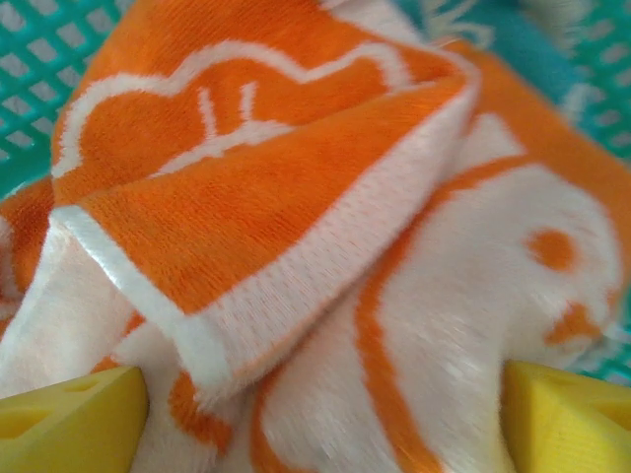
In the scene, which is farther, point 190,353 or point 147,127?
point 147,127

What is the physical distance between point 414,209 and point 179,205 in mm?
62

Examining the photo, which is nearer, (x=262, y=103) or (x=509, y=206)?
(x=509, y=206)

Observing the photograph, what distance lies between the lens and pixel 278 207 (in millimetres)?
99

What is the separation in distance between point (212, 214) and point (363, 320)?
0.046 metres

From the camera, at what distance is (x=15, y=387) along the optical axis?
102mm

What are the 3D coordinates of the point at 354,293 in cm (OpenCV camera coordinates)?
(0.9, 1.4, 9.6)

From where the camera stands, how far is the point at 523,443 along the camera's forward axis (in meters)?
0.083

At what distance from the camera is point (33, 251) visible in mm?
142

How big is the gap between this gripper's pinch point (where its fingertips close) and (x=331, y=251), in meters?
0.032

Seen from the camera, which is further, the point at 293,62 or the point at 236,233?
the point at 293,62

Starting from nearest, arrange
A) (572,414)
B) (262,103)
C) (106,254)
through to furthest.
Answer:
(572,414)
(106,254)
(262,103)

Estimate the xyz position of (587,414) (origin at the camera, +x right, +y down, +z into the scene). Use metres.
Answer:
(0.046, 0.030, 0.065)

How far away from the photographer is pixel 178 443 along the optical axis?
0.280 feet

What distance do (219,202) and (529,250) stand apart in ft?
0.268

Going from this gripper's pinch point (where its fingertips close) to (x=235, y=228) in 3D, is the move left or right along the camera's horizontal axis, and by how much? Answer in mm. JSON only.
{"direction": "left", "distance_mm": 22}

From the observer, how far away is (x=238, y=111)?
13.1 centimetres

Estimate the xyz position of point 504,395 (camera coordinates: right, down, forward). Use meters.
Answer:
(0.044, 0.037, 0.090)

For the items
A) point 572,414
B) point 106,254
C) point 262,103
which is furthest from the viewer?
point 262,103

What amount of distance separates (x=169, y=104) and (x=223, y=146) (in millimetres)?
24

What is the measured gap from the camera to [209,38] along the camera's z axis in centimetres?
12.9

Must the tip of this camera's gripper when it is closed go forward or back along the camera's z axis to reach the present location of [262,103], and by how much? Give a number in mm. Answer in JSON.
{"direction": "forward", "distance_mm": 37}

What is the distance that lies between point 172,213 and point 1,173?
0.369 feet

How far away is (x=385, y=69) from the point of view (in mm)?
125

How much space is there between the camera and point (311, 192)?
10.1cm

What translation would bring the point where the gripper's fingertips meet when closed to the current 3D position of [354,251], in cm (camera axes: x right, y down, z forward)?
(0.8, -3.2, 0.3)

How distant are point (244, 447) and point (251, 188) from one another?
63 mm
